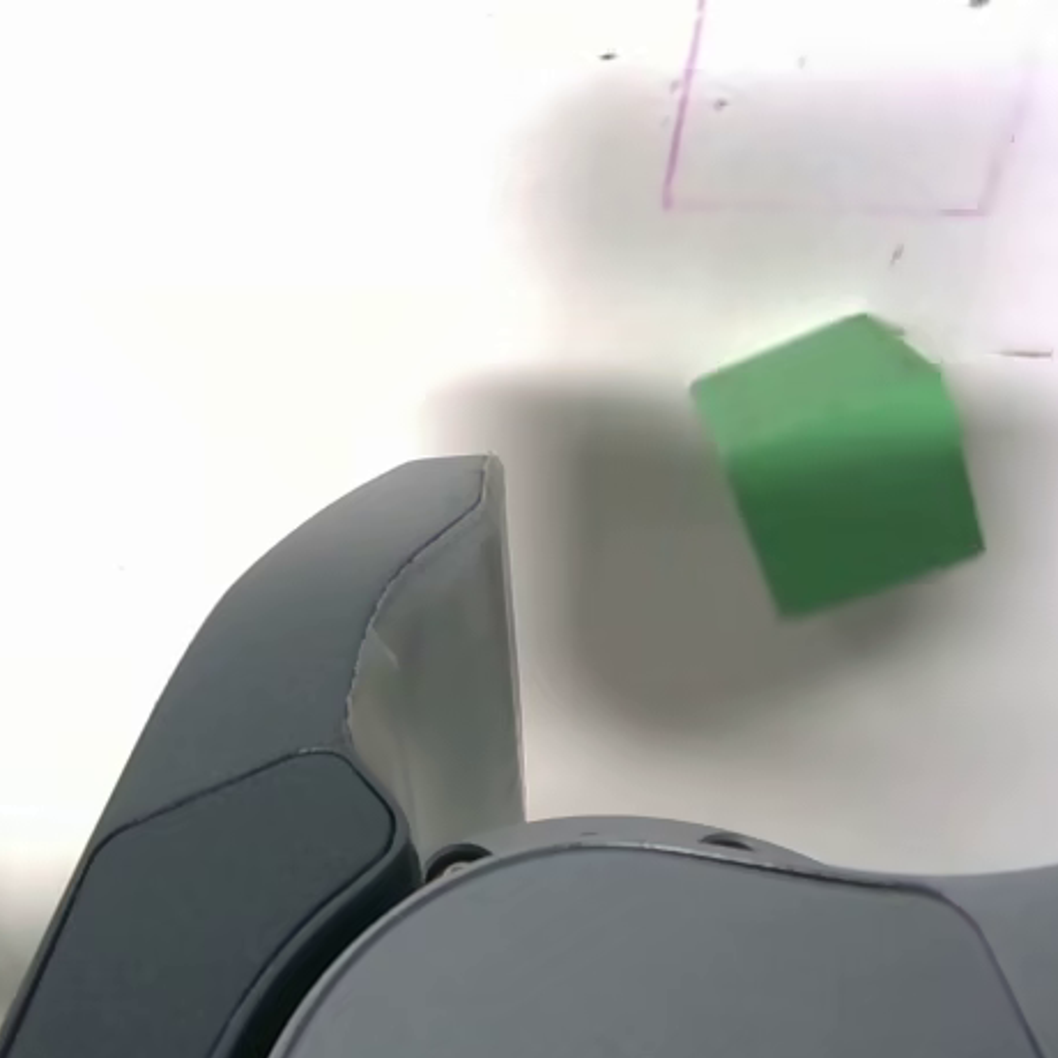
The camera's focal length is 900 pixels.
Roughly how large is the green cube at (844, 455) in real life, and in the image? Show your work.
Actual span ~ 5.4 cm
Endpoints: (798, 338), (896, 584)
Span in pixels = sqrt((896 - 798)**2 + (584 - 338)**2) = 265 px
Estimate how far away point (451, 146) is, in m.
0.17
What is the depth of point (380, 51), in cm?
16.5
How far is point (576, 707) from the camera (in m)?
0.24
